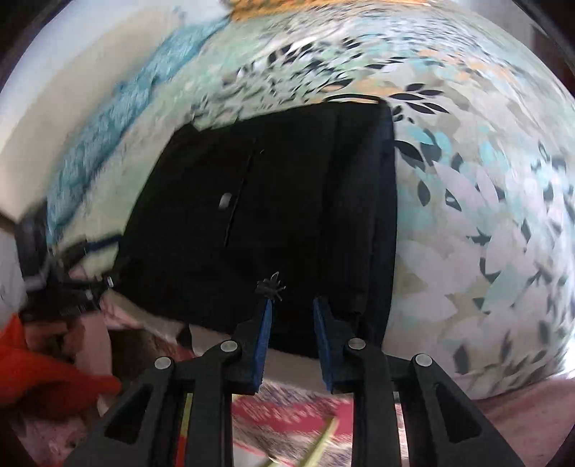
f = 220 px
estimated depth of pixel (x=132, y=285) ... 0.224 metres
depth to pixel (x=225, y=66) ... 0.443 metres
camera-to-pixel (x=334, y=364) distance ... 0.071 metres
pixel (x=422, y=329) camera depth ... 0.126 metres
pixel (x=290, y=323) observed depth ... 0.150 metres
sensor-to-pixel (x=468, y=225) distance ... 0.135 metres
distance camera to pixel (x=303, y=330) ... 0.146 metres
